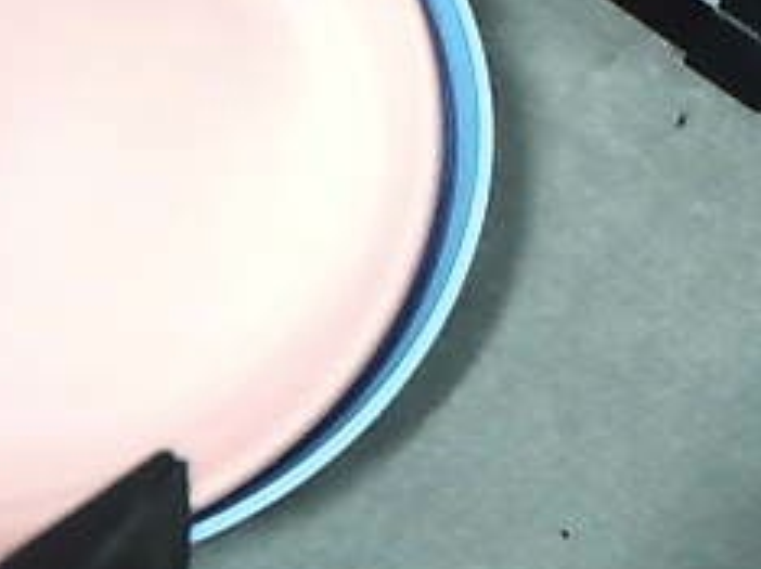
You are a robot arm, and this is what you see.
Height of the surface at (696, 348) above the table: 0.0 cm
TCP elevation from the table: 20.2 cm
